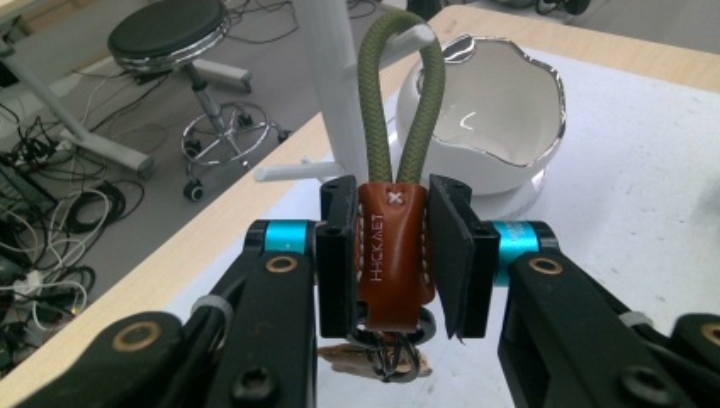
which nearer the short white peg at (292, 170) vs the spot at (97, 187):
The short white peg at (292, 170)
straight-line distance the keychain at (391, 247) to the short white peg at (292, 170):
8.5 centimetres
depth to the keychain at (391, 247):
9.8 centimetres
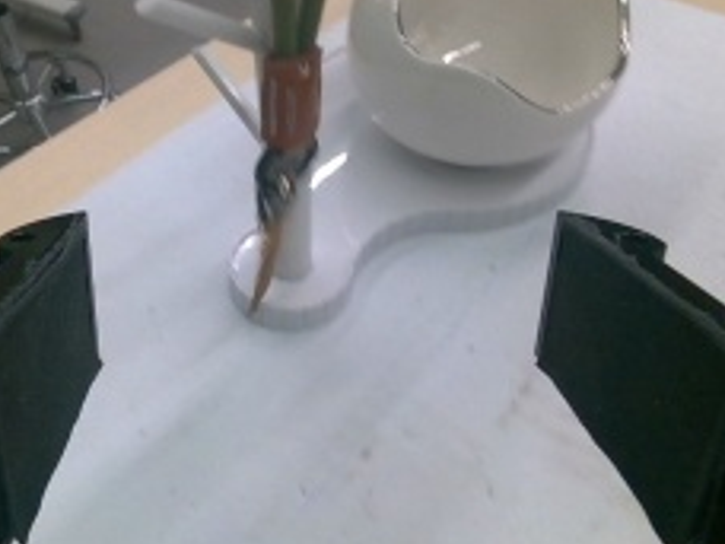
which nearer the egg-shaped white bowl at (491, 52) vs the white stand at (306, 287):
The white stand
straight-line distance the white stand at (306, 287) to the egg-shaped white bowl at (491, 52):
17.3 centimetres
depth to the spot at (414, 284):
33.7 centimetres
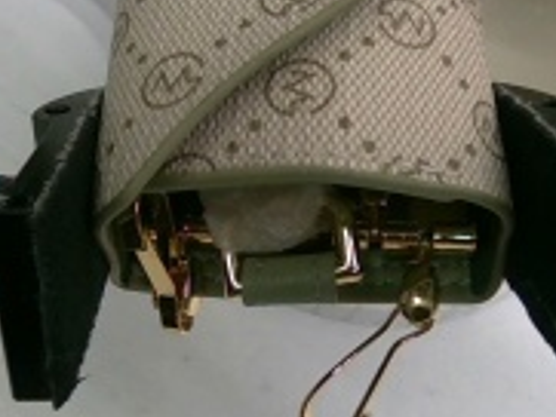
straight-line distance the spot at (327, 234) to the beige monogrammed snap-flap key pouch at (302, 62):
2.4 centimetres
depth to the beige monogrammed snap-flap key pouch at (302, 62):
8.9 centimetres
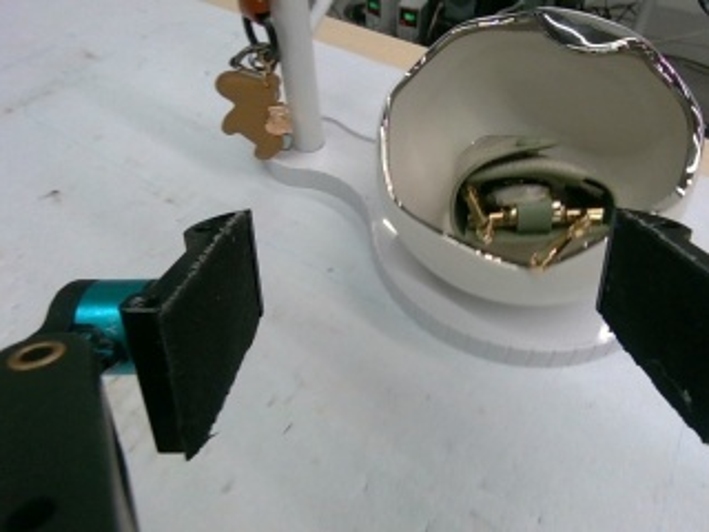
straight-line distance the thin white post at (300, 76) to the white bowl at (510, 85):
11.6 centimetres
depth to the spot at (683, 242):
7.7 centimetres
